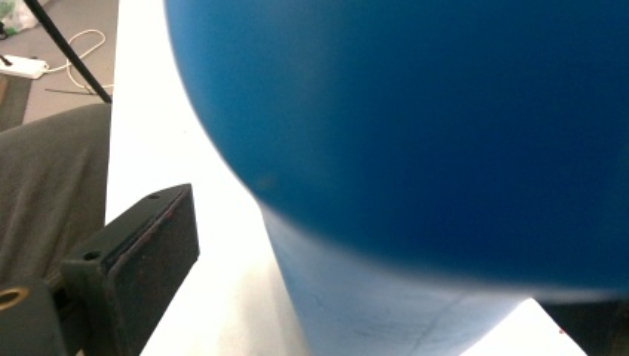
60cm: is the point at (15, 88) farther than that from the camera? Yep
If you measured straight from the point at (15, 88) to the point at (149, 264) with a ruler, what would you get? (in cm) 171.9cm
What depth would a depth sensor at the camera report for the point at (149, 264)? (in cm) 7.1cm
